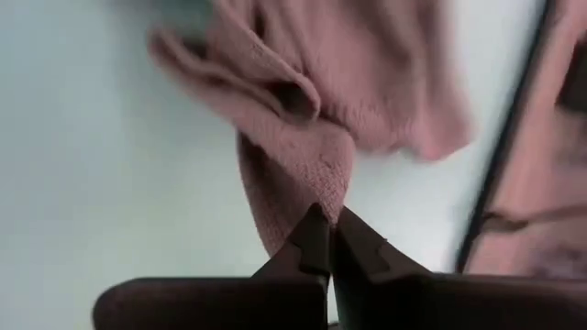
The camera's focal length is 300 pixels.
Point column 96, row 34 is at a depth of 16.8 cm.
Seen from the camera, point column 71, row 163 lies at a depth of 17.6 cm.
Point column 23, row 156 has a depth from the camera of 16.2 cm.
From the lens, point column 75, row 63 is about 16.6 cm away.
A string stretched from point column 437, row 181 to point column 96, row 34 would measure 37.9 cm.
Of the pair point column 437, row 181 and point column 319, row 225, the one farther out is point column 437, row 181.
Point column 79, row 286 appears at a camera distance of 19.2 cm.
